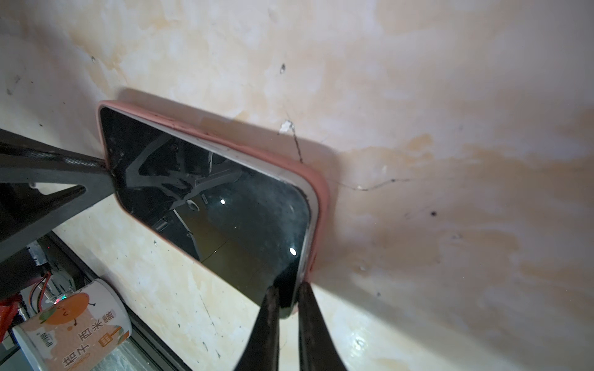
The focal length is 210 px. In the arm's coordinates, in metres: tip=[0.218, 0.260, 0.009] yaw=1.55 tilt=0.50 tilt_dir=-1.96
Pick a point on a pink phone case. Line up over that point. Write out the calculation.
Pink phone case: pixel (316, 181)
Going straight down, the gripper lands at: (287, 292)
Offset right in the image ≈ 0.009 m
Offset up in the image ≈ 0.049 m
Image right, in the arm's axes = (cos(yaw), sin(yaw)) = (cos(1.55), sin(1.55)) = (0.021, 1.000)
Image up, in the arm's axes = (-sin(yaw), cos(yaw)) = (-1.000, 0.021)
Move = offset right * image right + offset up * image up = 0.009 * (0.021, 1.000) + 0.049 * (-1.000, 0.021) = (-0.049, 0.010) m
Target = tip + move = (0.218, 0.260) + (-0.049, 0.010) = (0.169, 0.270) m
Length of the move = sqrt((-0.049)^2 + 0.010^2) = 0.050 m
Lined up before the move (within 0.02 m)? 0.050 >= 0.02, so no
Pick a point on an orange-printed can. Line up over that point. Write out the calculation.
Orange-printed can: pixel (73, 334)
Going straight down, the gripper lands at: (287, 292)
Offset right in the image ≈ -0.209 m
Offset up in the image ≈ -0.111 m
Image right, in the arm's axes = (cos(yaw), sin(yaw)) = (cos(1.55), sin(1.55)) = (0.021, 1.000)
Image up, in the arm's axes = (-sin(yaw), cos(yaw)) = (-1.000, 0.021)
Move = offset right * image right + offset up * image up = -0.209 * (0.021, 1.000) + (-0.111) * (-1.000, 0.021) = (0.107, -0.211) m
Target = tip + move = (0.218, 0.260) + (0.107, -0.211) = (0.325, 0.049) m
Length of the move = sqrt(0.107^2 + (-0.211)^2) = 0.237 m
Lined up before the move (within 0.02 m)? 0.237 >= 0.02, so no
